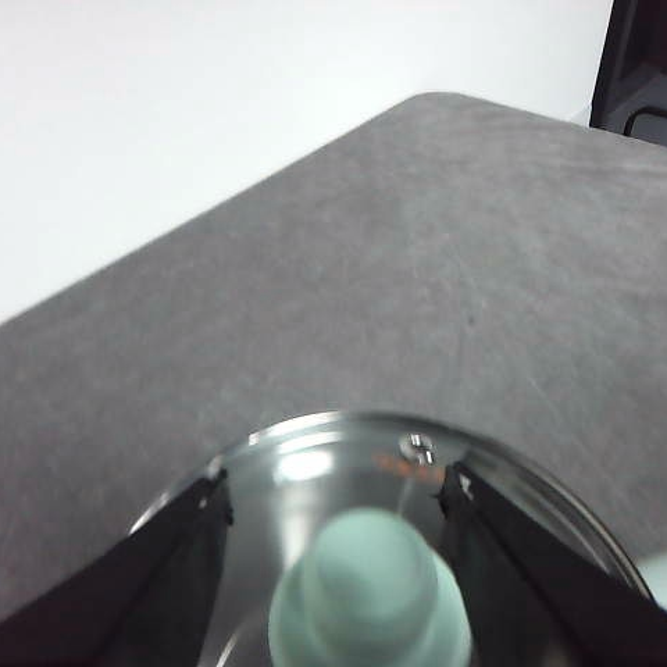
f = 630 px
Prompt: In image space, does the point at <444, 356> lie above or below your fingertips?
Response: The point at <444, 356> appears above the fingertips in the image.

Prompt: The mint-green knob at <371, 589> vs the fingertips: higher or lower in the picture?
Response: The mint-green knob at <371, 589> is lower in the picture.

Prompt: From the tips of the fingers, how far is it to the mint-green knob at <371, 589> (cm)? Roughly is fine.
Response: Close to 3 centimetres.

